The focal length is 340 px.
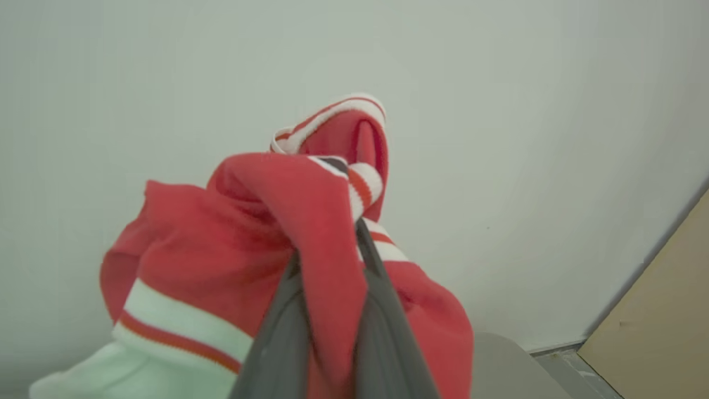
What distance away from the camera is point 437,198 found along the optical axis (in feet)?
2.177

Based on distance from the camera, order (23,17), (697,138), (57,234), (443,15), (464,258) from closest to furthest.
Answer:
1. (23,17)
2. (57,234)
3. (443,15)
4. (464,258)
5. (697,138)

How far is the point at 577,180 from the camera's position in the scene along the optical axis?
833mm

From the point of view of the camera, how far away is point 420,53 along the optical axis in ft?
1.703

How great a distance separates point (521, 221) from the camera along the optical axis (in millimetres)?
807

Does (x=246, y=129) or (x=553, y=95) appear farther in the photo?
(x=553, y=95)

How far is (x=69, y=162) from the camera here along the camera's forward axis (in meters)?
0.364

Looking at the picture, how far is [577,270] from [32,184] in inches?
49.69

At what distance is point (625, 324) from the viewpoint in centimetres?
112.9

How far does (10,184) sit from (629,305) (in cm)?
156.0

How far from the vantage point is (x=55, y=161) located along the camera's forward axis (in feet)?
1.171

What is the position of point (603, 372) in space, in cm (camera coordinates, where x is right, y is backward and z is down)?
(86.9, -117.0, 60.3)

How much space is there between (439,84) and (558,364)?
3.943 feet

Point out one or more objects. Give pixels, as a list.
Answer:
- garment [216,264]
- tan panel [708,314]

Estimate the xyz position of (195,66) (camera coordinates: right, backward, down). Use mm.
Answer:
(-188, -392, -158)

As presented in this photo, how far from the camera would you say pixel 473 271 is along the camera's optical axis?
32.07 inches

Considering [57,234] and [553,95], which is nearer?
[57,234]

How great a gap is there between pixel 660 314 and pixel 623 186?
0.453 m
